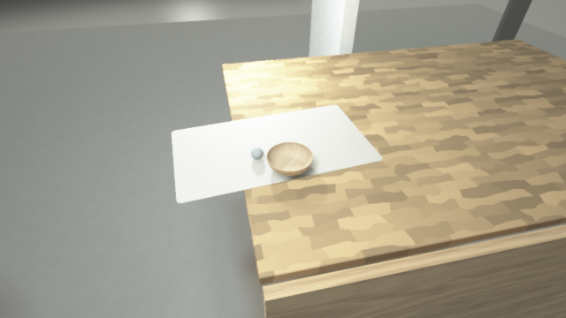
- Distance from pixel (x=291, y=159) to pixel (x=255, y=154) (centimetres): 11.6
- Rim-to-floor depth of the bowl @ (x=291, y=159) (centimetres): 3.9
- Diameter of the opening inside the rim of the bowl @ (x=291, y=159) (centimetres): 13.8
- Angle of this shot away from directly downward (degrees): 50
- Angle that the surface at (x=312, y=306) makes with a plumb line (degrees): 0
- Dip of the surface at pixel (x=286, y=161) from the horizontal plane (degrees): 2
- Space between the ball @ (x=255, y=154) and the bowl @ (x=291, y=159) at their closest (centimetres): 2.3
